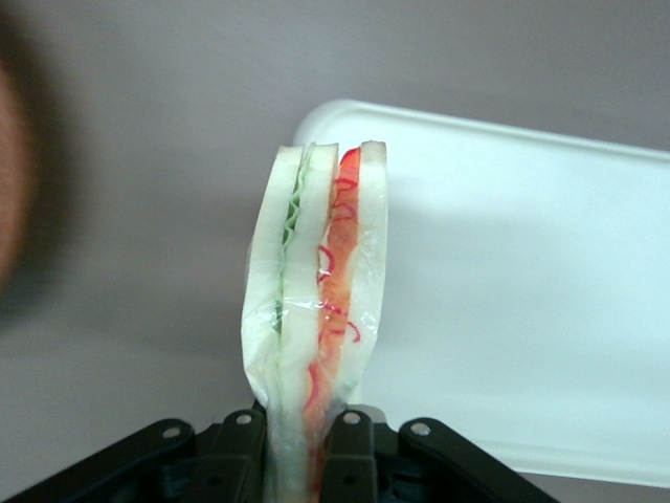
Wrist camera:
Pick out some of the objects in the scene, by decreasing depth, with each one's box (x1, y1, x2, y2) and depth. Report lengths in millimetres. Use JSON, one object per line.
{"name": "white plastic tray", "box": [295, 101, 670, 487], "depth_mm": 306}
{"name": "brown round object", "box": [0, 61, 32, 288], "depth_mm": 242}

